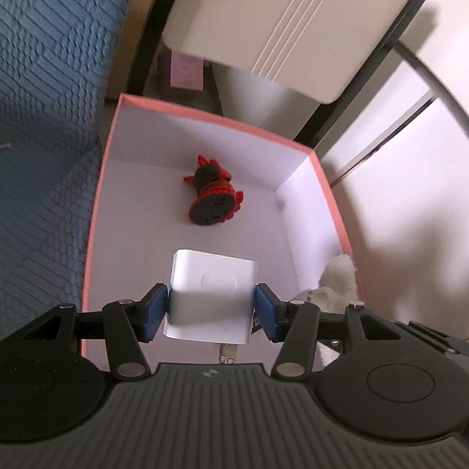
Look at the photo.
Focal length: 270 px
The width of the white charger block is 45 mm.
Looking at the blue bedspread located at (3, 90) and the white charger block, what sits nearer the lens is the white charger block.
